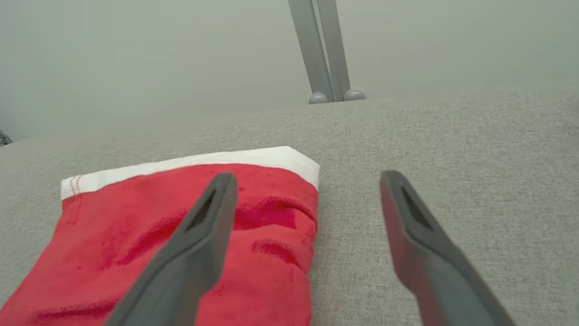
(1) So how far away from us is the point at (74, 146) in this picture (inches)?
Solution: 17.6
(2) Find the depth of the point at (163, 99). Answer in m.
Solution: 0.821
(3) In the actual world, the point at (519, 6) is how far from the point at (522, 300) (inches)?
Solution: 20.0
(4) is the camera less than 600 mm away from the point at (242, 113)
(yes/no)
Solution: Yes
